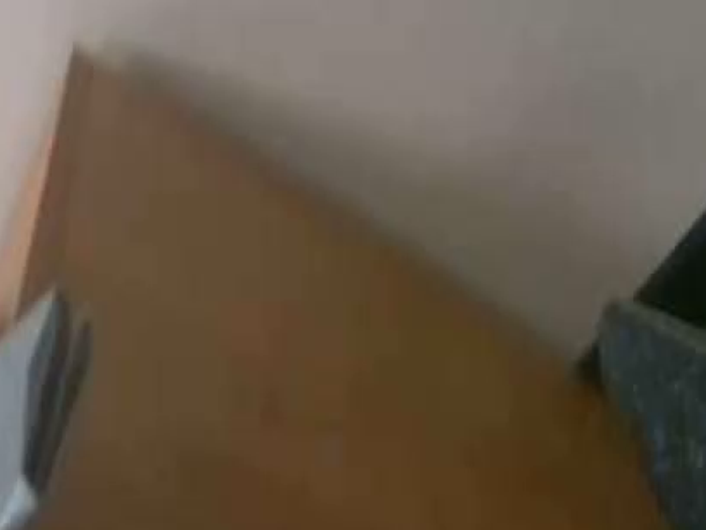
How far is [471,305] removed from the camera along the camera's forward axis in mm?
597

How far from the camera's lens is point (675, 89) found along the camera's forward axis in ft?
1.807

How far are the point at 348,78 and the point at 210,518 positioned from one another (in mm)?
245

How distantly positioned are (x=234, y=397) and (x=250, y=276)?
0.245 ft

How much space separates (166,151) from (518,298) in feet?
0.883

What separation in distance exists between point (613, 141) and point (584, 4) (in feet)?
0.256

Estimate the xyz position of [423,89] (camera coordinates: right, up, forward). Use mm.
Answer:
(38, 78, 525)

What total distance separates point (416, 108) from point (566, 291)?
0.162m

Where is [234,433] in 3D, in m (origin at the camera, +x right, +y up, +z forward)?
(-0.054, -0.057, 0.374)

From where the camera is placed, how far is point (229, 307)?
0.423 m

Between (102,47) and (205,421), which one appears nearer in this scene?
(205,421)

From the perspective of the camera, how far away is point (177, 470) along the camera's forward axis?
1.114 ft

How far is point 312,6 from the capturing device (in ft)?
1.603

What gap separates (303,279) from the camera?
482mm

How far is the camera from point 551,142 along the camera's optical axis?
1.825 ft

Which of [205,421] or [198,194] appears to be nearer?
[205,421]

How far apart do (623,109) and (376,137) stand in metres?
0.148

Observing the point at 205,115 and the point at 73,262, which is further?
the point at 205,115

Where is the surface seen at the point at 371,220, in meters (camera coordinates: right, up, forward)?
(0.008, 0.021, 0.566)

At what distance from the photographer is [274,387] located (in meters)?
0.410

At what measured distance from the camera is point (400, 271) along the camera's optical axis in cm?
56.1
